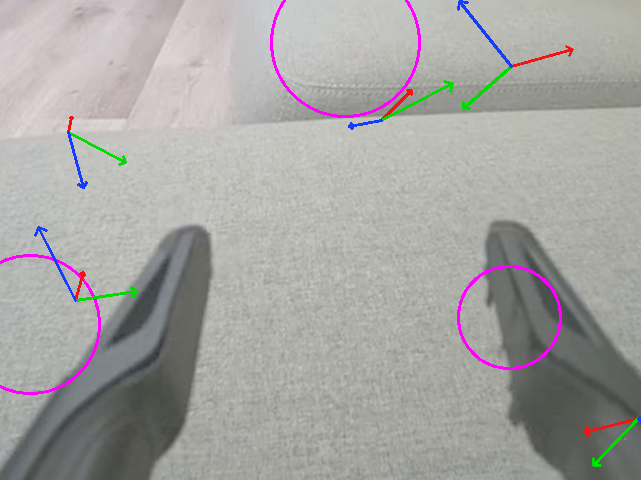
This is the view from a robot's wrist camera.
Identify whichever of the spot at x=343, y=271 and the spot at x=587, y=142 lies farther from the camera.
I'd go with the spot at x=587, y=142.

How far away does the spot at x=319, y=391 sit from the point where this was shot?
Approximately 27.7cm.

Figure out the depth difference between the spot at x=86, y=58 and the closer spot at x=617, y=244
Just about 139.4cm.

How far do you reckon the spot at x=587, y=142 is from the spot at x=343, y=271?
The distance is about 22.4cm.

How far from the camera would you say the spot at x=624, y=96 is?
Somewhere near 70.4cm.

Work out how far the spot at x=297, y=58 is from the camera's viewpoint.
Around 73.0cm.

